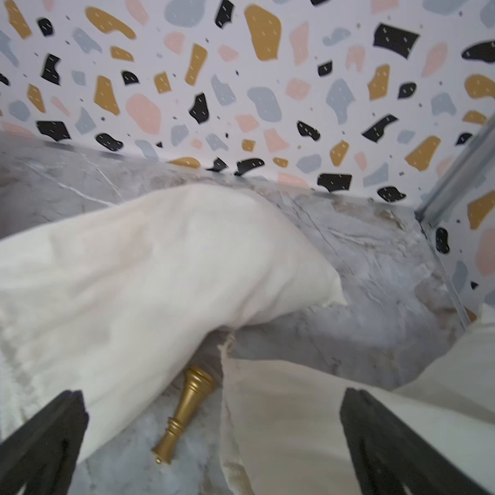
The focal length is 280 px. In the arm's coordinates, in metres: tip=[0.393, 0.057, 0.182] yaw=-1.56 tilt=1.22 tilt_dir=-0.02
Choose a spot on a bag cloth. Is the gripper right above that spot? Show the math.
Bag cloth: pixel (99, 296)
Where the gripper would land: (196, 472)
Offset right in the picture ≈ -0.087 m
Offset up in the picture ≈ 0.096 m
Picture right, in the arm's axes = (cos(yaw), sin(yaw)) = (cos(-1.56), sin(-1.56)) = (0.011, -1.000)
Picture up, in the arm's axes = (-sin(yaw), cos(yaw)) = (1.000, 0.011)
Move = offset right · picture right + offset up · picture up = -0.087 · (0.011, -1.000) + 0.096 · (1.000, 0.011) = (0.095, 0.088) m
Goal = tip + move = (0.393, 0.057) + (0.095, 0.088) = (0.488, 0.145) m
Distance to move = √(0.095² + 0.088²) = 0.129 m
Lined up (within 0.02 m)? 0.129 ≥ 0.02, so no
